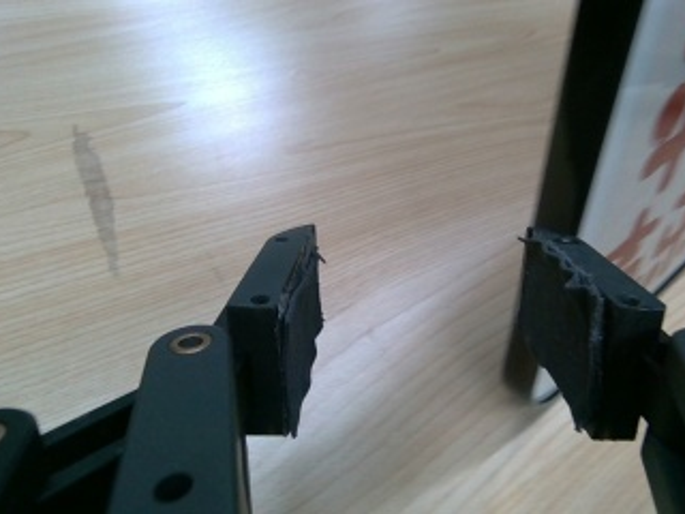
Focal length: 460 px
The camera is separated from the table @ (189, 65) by 270 mm.
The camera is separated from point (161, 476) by 51 mm.
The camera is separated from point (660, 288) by 204 mm.
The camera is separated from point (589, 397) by 75 mm.
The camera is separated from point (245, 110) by 253 mm.
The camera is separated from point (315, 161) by 235 mm.
